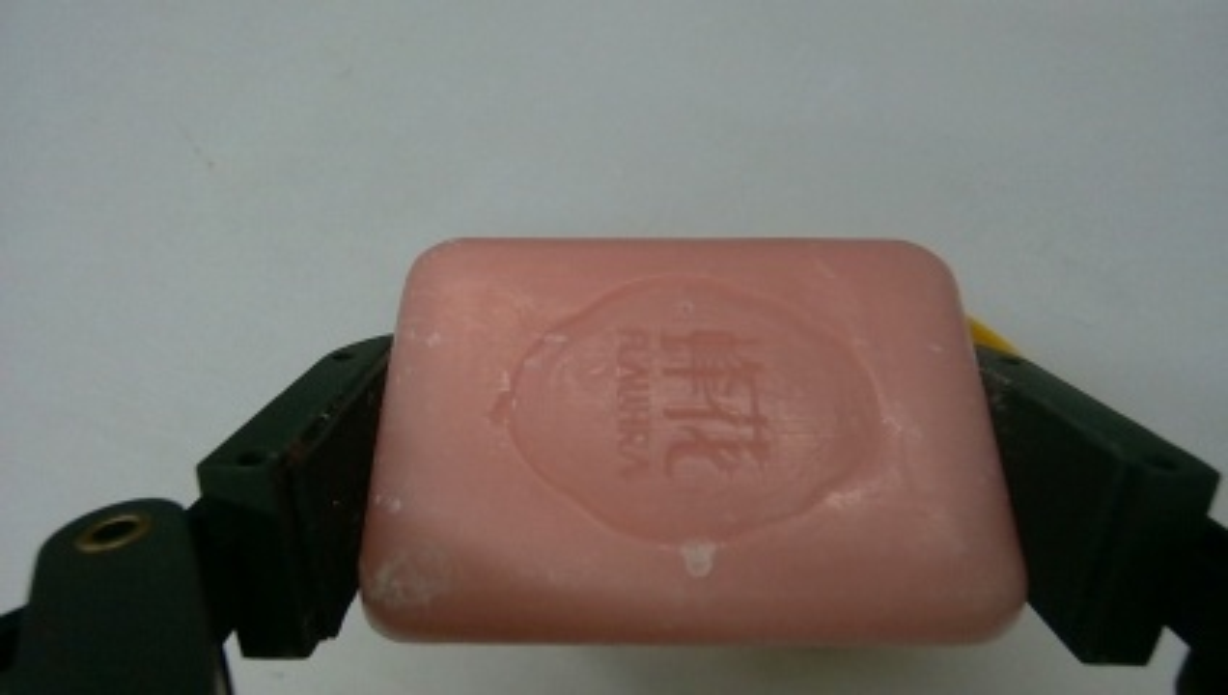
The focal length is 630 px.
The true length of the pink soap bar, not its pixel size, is 7.6 cm.
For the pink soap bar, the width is 5.0 cm.
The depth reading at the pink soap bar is 7.6 cm.
